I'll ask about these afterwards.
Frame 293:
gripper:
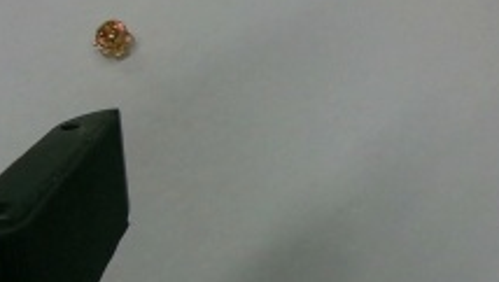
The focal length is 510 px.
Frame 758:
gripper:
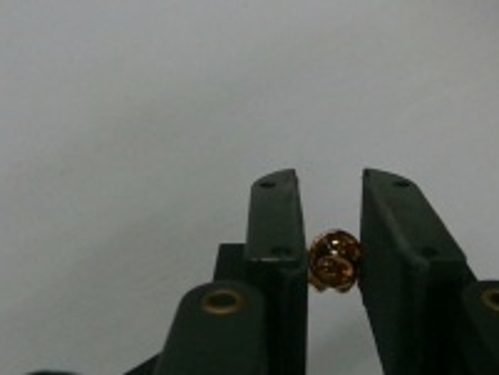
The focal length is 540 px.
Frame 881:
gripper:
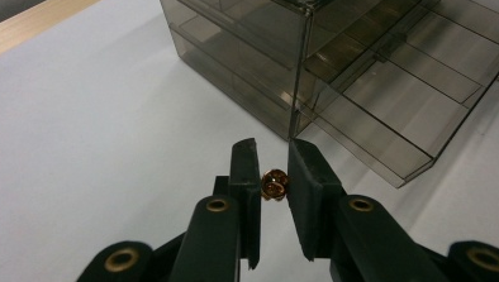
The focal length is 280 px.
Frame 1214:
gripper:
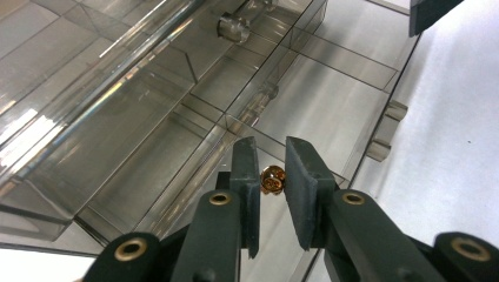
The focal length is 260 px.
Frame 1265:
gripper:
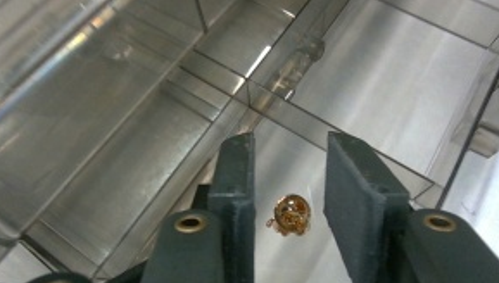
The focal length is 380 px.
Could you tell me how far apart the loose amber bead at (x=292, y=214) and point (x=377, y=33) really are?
127 millimetres
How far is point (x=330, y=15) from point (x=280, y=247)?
116 millimetres
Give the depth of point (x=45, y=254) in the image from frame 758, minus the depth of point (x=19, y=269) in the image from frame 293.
93 millimetres
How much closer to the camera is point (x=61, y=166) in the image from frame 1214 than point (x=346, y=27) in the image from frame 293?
107 millimetres
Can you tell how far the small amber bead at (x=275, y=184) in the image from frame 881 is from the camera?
93 millimetres
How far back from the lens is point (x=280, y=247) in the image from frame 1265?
151 millimetres
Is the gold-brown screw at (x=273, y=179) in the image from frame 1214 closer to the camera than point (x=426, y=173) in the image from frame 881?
yes
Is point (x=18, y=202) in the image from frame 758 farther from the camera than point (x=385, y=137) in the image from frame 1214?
yes
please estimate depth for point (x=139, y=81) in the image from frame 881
242 millimetres
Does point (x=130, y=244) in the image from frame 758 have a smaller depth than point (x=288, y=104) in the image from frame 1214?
yes
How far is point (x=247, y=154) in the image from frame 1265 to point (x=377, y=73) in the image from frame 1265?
117 millimetres
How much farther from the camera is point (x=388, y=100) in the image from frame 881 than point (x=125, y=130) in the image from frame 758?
44 millimetres
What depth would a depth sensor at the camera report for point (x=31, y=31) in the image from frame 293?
200 millimetres
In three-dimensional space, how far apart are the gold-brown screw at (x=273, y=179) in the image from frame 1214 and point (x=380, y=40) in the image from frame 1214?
188 millimetres
